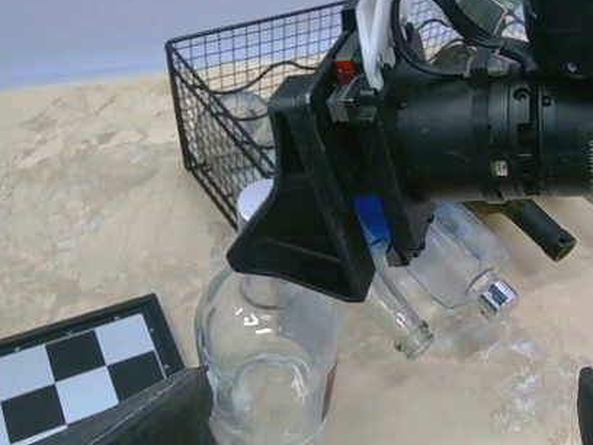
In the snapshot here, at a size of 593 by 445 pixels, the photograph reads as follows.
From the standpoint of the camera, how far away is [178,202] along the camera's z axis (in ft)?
2.103

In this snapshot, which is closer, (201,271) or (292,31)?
(201,271)

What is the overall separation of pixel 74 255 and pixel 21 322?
74 mm

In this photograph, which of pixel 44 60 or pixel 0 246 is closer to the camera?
pixel 0 246

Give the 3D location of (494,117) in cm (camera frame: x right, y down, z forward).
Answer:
(7.4, -4.0, 22.8)

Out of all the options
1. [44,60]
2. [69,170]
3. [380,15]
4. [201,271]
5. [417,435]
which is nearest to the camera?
[380,15]

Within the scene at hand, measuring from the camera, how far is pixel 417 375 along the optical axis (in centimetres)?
52.0

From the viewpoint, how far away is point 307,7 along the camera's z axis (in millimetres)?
805

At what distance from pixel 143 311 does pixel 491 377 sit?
29.7 cm

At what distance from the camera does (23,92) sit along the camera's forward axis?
2.421 feet

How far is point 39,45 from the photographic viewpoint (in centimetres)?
75.0

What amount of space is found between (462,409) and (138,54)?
21.58 inches

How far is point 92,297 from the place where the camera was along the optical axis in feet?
1.861

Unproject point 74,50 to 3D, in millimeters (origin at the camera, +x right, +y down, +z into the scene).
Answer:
(-234, -186, 763)

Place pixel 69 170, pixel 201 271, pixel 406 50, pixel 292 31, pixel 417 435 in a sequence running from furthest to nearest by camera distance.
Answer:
pixel 292 31
pixel 69 170
pixel 201 271
pixel 417 435
pixel 406 50

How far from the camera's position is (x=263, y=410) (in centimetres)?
41.1

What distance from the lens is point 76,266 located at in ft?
1.930

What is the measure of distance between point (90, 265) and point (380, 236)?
1.273 ft

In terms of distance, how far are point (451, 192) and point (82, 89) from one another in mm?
585

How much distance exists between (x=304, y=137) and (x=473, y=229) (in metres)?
0.344

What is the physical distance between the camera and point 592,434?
123 mm

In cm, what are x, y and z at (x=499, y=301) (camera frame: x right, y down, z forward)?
(16.8, 6.5, 49.8)

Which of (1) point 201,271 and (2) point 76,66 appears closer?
(1) point 201,271
